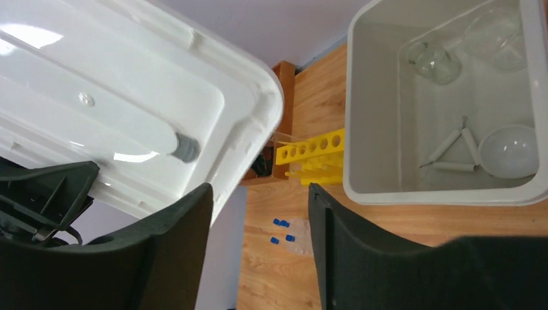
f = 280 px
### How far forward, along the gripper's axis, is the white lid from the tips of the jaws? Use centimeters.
10.1cm

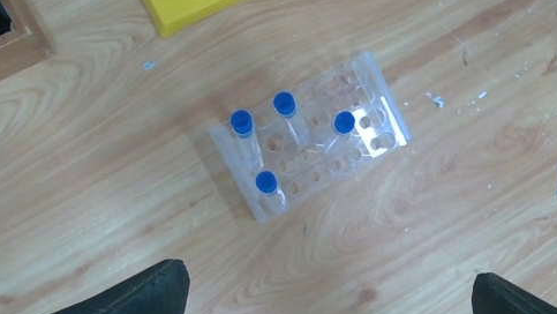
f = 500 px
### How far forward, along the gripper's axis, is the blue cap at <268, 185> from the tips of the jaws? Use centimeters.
13.1cm

